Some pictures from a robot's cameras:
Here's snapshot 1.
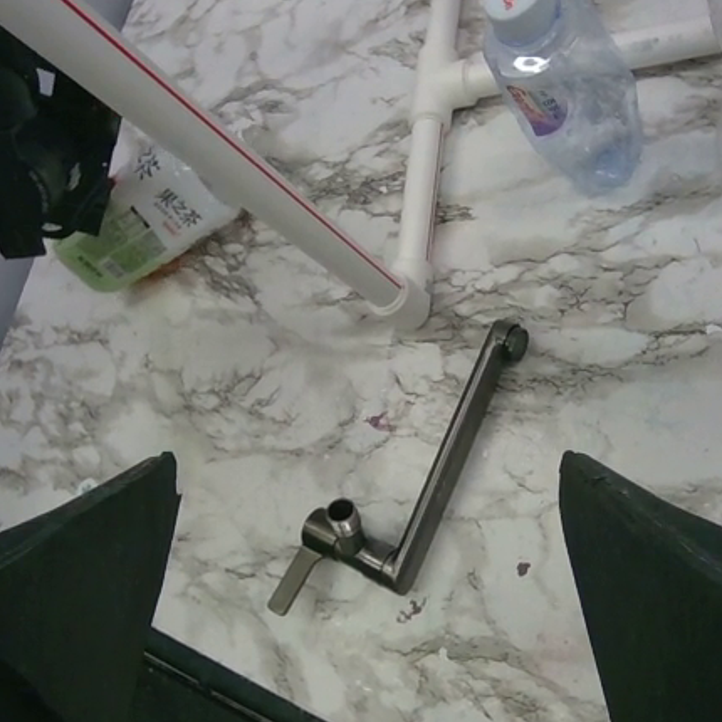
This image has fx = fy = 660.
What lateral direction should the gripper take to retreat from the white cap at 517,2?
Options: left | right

left

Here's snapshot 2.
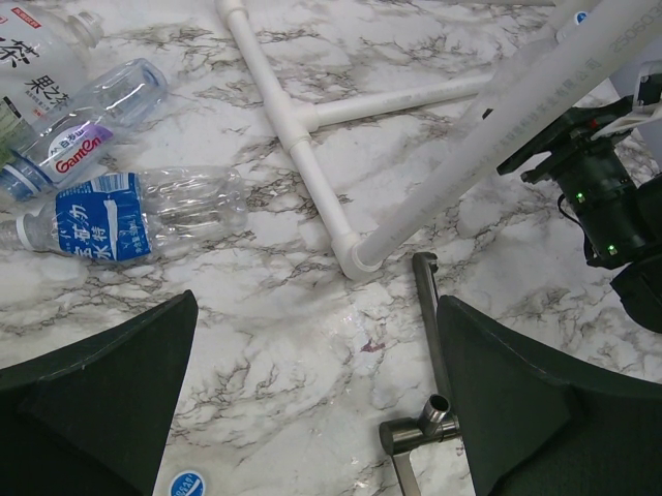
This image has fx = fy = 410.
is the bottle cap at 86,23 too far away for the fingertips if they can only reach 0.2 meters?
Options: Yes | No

Yes

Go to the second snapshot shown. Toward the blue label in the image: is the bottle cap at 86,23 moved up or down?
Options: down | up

down

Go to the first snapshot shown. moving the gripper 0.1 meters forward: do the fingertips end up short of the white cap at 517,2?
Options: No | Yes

Yes

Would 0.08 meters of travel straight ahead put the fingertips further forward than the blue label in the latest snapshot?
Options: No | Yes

No

